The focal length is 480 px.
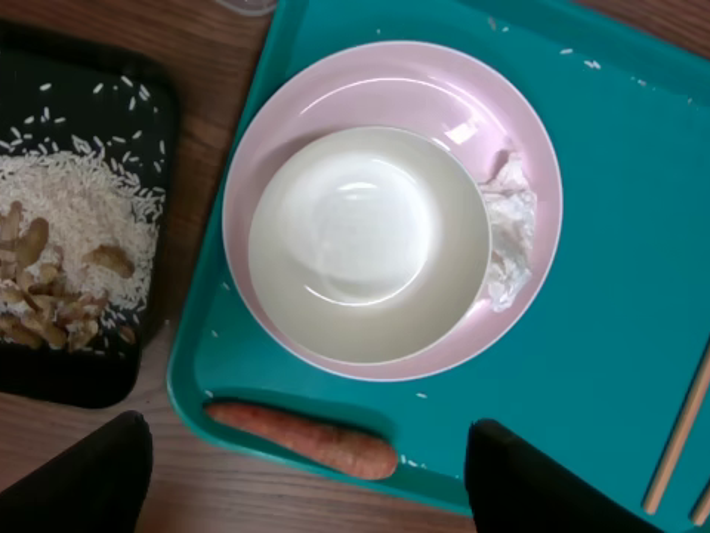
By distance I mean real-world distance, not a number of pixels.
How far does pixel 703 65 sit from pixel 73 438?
1.414 ft

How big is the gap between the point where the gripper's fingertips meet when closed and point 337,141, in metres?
0.180

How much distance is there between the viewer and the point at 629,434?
34.4 cm

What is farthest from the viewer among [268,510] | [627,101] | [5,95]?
[268,510]

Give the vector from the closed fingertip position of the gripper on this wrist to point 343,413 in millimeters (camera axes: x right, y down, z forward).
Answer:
(2, 62, 218)

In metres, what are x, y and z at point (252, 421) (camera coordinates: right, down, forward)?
(-0.064, 0.096, 0.292)

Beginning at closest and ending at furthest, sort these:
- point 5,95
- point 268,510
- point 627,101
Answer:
1. point 5,95
2. point 627,101
3. point 268,510

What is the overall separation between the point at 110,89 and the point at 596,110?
0.272 meters

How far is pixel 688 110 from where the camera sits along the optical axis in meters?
0.293

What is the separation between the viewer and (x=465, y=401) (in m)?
0.322

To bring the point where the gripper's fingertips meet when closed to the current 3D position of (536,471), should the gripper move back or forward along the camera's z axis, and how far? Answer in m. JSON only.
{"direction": "back", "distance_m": 0.021}

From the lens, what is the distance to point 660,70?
0.913 ft

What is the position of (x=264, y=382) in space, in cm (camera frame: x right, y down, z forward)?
(-5.8, 7.4, 30.1)

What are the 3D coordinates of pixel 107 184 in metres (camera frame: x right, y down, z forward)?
(-0.140, -0.046, 0.258)

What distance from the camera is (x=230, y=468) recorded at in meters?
0.315

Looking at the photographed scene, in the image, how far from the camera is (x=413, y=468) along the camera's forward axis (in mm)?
328

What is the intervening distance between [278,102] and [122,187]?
0.102m

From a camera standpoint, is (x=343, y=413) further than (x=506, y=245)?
Yes

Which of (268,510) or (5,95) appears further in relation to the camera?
(268,510)

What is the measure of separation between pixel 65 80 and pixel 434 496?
33.6 cm

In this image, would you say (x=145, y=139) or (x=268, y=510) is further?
(x=268, y=510)

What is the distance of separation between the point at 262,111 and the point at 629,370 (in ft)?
0.933

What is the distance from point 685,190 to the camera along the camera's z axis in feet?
1.001

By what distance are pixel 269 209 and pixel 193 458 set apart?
17.7cm

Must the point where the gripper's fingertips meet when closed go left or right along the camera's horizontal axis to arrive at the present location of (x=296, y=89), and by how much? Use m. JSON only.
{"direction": "left", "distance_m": 0.020}

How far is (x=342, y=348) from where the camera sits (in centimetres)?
26.8

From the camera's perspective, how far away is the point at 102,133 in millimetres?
253
